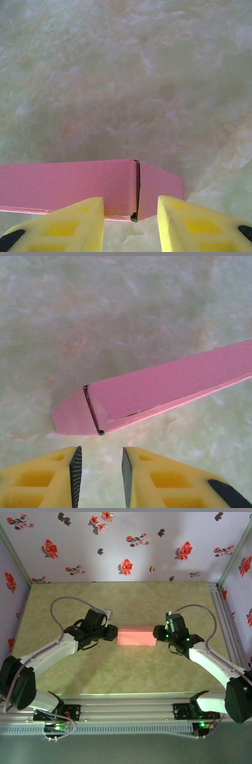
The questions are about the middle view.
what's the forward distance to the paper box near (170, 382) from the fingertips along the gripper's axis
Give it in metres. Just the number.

0.046

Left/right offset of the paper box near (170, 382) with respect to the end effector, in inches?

right: 1.7

